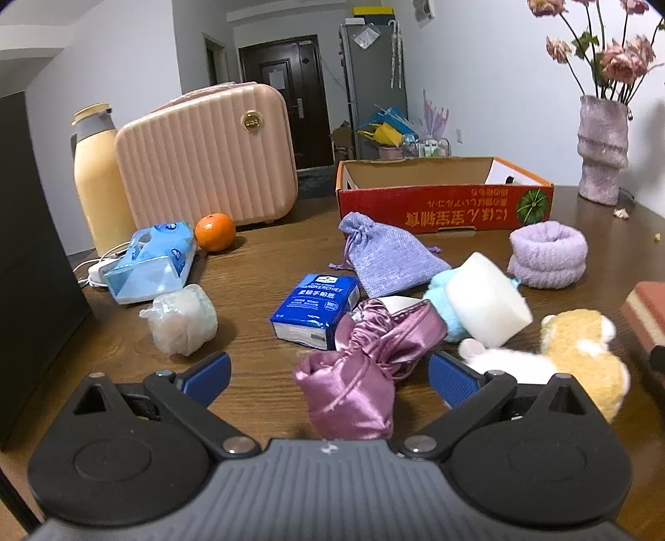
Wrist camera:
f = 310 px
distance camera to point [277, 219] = 51.1cm.
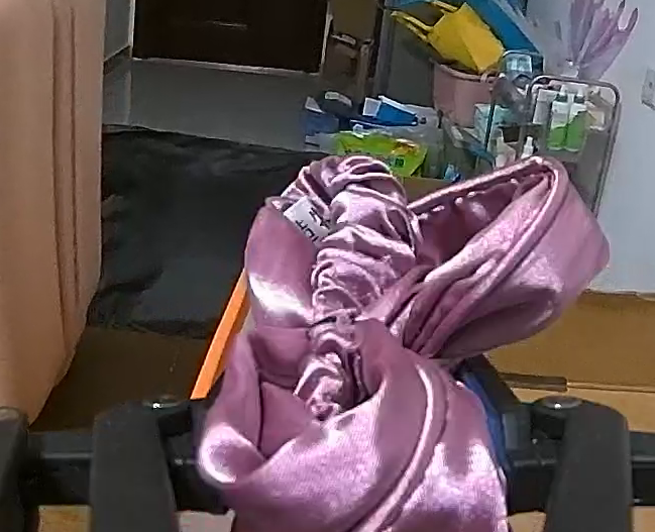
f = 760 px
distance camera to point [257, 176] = 110.7cm.
